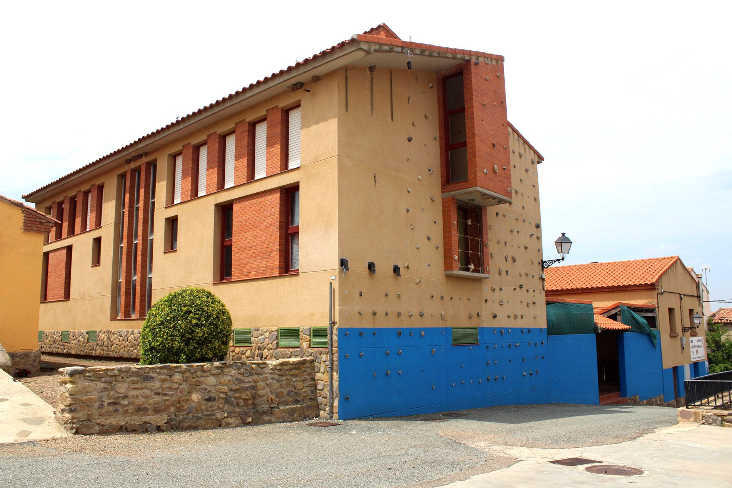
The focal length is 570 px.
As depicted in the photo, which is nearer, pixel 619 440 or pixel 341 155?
pixel 619 440

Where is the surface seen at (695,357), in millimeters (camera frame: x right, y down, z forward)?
(17111, 5897, 29375)

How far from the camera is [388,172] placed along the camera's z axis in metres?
12.9

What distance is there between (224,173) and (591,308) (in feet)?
45.2

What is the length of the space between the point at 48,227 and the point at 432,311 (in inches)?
399

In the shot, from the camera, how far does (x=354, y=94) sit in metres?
12.3

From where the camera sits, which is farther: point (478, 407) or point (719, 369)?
point (719, 369)

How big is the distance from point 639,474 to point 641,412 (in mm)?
9508

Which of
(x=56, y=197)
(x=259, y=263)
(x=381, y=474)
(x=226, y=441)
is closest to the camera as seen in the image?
(x=381, y=474)

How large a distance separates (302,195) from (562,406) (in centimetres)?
1022

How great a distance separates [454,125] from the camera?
1523 cm

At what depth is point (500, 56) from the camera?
15.1 metres

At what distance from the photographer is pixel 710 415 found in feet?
35.9

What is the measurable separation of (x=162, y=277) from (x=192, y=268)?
62.2 inches

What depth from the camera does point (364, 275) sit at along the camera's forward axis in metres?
11.8

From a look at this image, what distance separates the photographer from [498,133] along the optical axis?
14.8m

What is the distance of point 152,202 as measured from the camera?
1753 centimetres

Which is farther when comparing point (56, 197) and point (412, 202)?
point (56, 197)

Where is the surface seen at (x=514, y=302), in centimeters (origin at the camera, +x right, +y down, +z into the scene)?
(441, 173, 1673)

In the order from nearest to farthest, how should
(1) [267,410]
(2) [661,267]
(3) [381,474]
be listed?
(3) [381,474], (1) [267,410], (2) [661,267]

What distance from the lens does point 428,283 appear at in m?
13.4

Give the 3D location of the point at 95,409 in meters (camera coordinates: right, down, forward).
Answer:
(-4.21, 2.58, 8.80)

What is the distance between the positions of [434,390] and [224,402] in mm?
5090
